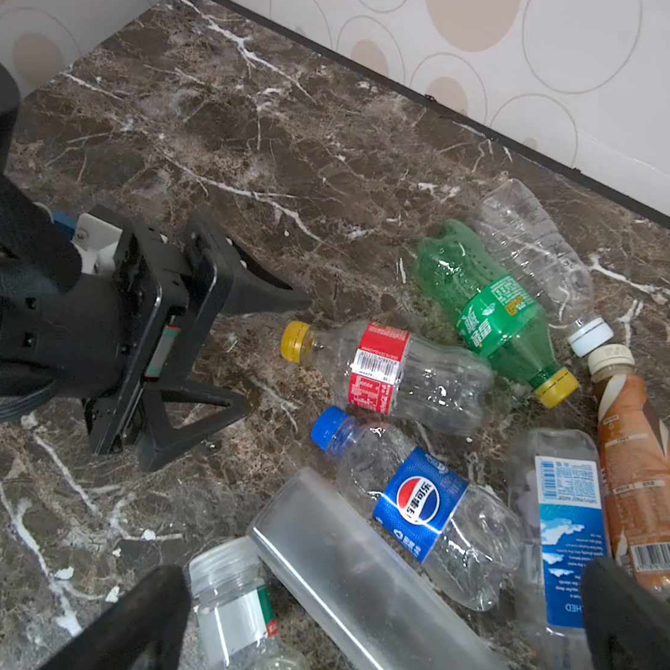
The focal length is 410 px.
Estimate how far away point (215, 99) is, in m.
0.47
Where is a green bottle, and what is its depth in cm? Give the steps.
Position in the image: (459, 275)
Edge pixels: (426, 238), (566, 396)
Size in the image = sqrt((566 - 426)**2 + (396 - 238)**2) = 211 px
True size ~ 15.6 cm
Distance = focal length * true size / size in the image = 410 * 15.6 / 211 = 30.3 cm
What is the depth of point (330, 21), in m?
0.51
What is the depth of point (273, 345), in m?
0.35
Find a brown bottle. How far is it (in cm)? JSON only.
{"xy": [665, 547], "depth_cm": 24.3}
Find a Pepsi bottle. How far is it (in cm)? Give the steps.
Position in the image: (447, 519)
Edge pixels: (323, 413), (505, 577)
Size in the image = sqrt((505 - 323)**2 + (577 - 413)**2) = 245 px
True size ~ 15.3 cm
Distance = focal length * true size / size in the image = 410 * 15.3 / 245 = 25.6 cm
